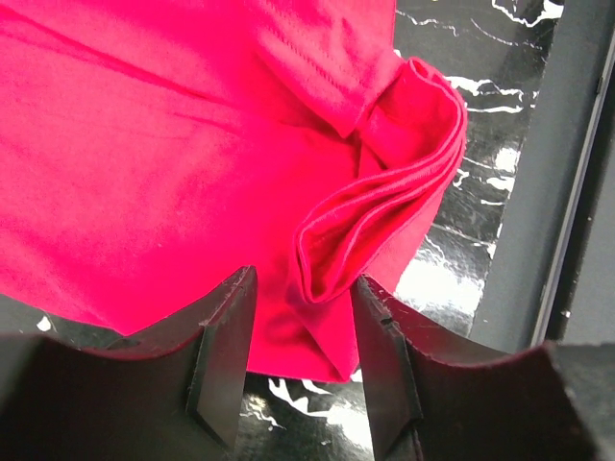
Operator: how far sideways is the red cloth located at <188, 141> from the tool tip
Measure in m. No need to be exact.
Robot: Left: 0.06 meters
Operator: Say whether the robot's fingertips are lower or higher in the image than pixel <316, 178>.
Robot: Lower
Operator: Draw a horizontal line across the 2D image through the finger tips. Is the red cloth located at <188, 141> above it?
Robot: Yes
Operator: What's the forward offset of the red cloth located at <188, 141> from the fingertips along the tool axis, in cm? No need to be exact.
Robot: Approximately 8 centimeters
